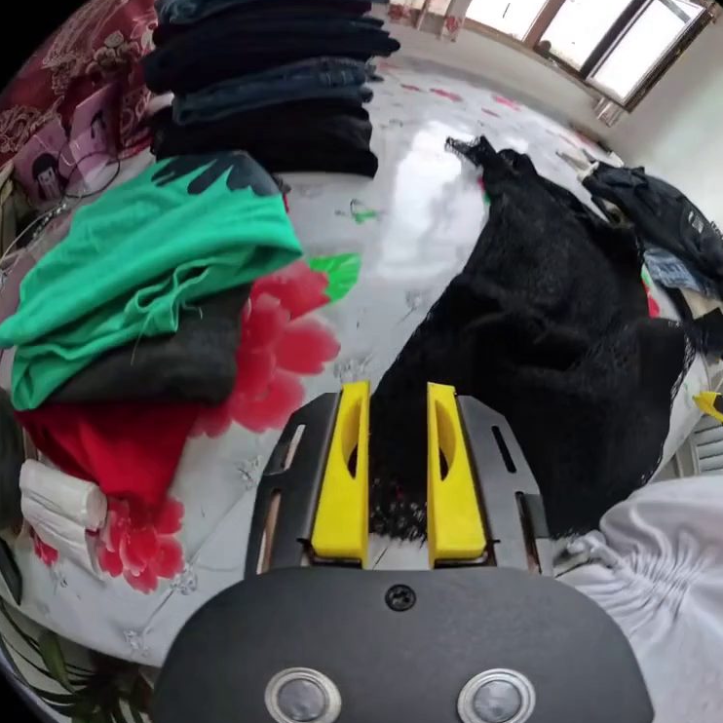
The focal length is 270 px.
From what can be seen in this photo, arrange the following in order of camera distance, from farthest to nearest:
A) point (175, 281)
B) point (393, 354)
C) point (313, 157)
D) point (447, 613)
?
point (313, 157) > point (393, 354) > point (175, 281) > point (447, 613)

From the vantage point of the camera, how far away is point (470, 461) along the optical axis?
79 mm

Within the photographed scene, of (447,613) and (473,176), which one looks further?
(473,176)

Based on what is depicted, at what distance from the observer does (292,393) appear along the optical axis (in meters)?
0.220

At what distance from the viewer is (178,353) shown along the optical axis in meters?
0.157

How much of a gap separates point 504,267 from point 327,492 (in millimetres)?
324

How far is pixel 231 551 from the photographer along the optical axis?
16.6cm

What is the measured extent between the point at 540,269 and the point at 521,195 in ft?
0.610

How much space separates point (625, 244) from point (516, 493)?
2.001ft

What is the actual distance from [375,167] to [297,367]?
0.313 metres

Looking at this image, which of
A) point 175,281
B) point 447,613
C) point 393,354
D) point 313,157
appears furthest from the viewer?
point 313,157

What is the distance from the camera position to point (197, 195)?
201mm

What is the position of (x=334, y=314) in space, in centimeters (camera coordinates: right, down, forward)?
(-2.5, -4.3, 25.2)

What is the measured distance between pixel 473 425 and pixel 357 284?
210 millimetres

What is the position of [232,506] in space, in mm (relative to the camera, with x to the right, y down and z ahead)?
(-103, 106, 181)

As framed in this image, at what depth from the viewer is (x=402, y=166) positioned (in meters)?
0.383

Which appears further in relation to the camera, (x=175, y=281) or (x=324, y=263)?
(x=324, y=263)

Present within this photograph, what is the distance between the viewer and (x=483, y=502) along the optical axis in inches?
2.52

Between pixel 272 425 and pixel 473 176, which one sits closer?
pixel 272 425

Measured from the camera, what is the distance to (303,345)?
9.34 inches

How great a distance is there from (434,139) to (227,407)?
0.608 metres

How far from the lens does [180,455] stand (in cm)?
19.2

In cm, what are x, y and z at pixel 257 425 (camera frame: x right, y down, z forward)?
(-8.3, 4.8, 20.8)
